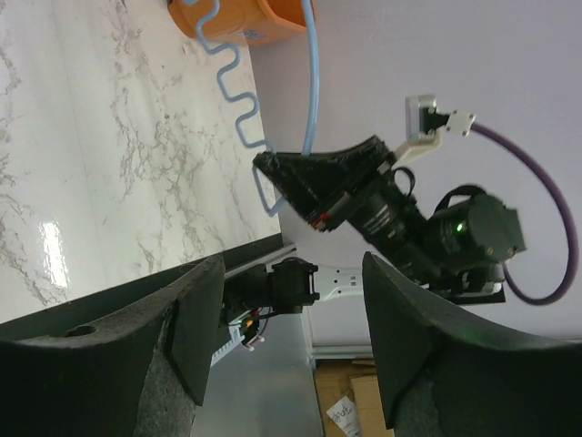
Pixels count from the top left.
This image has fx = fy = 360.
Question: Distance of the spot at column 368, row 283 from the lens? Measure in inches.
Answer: 5.4 inches.

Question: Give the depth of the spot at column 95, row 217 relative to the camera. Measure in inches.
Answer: 16.1 inches.

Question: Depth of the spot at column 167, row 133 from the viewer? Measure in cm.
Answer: 54.9 centimetres.

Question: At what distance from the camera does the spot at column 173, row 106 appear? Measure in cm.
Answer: 57.1 centimetres.

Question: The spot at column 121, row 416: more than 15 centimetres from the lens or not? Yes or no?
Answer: No.

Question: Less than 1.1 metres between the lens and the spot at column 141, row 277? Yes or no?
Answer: Yes.

